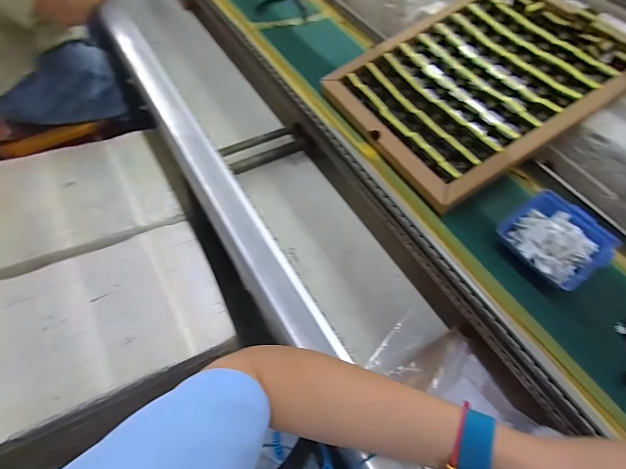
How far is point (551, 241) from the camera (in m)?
0.376
